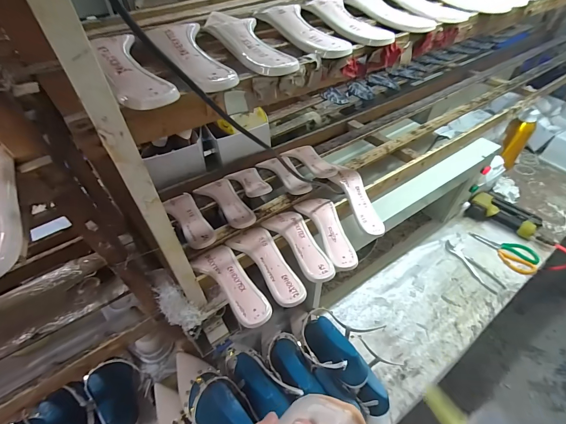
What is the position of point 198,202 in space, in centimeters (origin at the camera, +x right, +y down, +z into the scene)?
(-17.8, -2.0, 60.7)

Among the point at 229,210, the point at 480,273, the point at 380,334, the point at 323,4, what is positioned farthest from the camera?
the point at 480,273

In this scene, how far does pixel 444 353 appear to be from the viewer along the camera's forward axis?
0.715 meters

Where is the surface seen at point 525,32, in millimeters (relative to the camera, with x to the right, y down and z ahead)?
(1103, -819, 1317)

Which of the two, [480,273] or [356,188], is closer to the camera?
[356,188]

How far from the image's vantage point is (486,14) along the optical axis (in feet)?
1.615

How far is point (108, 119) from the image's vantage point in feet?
0.827

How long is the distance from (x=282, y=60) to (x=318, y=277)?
0.317m

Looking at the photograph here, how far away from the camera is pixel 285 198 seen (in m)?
0.621

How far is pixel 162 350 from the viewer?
0.688 meters

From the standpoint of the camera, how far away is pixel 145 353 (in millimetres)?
666

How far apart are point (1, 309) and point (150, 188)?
410 millimetres

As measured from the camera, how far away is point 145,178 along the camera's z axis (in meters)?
0.305

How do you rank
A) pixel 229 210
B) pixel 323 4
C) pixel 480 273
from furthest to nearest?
1. pixel 480 273
2. pixel 229 210
3. pixel 323 4

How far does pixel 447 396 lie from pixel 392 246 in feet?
2.370

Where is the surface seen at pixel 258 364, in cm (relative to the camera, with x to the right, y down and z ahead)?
(-4.6, 28.6, 54.2)

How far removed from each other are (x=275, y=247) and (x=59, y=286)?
1.273 feet

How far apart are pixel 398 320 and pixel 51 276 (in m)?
0.787

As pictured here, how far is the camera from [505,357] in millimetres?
1262

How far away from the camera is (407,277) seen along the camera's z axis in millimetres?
843

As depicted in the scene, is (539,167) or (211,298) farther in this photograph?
(539,167)

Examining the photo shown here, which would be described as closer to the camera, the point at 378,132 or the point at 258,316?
the point at 258,316

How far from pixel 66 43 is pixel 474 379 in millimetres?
1606
